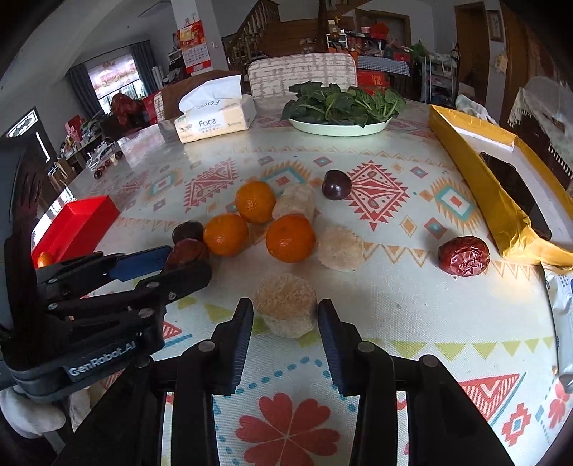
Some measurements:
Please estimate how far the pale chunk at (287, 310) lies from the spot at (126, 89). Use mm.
approx. 6781 millimetres
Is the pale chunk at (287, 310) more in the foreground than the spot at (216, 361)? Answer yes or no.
no
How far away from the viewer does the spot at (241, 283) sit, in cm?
approx. 15 centimetres
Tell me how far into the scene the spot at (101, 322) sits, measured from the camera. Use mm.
approx. 63 millimetres
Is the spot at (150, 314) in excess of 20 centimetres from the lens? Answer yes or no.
no
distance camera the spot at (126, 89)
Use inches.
approx. 138 inches
